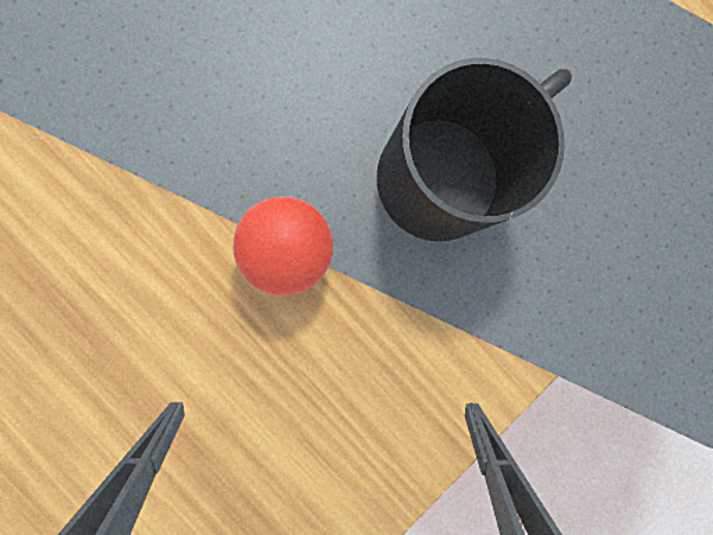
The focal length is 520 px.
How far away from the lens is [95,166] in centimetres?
31.6

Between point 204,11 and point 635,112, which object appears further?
point 635,112

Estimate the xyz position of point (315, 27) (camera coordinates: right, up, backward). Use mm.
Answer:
(-27, 155, -335)

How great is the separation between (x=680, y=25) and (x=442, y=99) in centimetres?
20.3

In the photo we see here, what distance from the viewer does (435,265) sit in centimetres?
33.5

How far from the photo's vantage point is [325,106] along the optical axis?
1.092 ft

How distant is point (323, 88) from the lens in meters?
0.33

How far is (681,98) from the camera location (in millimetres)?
360

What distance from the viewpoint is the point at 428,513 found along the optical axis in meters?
1.02

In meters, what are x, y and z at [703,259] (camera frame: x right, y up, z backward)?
(0.238, 0.005, -0.355)

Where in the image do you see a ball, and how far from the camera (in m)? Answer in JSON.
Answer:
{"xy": [283, 245], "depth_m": 0.268}

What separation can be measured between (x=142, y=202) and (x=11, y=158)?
8.1cm

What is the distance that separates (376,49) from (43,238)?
0.24 meters

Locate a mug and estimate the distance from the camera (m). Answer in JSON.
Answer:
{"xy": [472, 149], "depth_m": 0.337}

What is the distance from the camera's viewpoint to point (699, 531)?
56.5cm

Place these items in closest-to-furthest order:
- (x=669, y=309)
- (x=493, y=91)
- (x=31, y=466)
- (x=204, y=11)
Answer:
(x=493, y=91), (x=31, y=466), (x=204, y=11), (x=669, y=309)

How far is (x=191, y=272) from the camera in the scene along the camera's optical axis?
319mm

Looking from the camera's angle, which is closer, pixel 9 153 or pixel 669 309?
pixel 9 153

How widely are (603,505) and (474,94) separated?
642mm
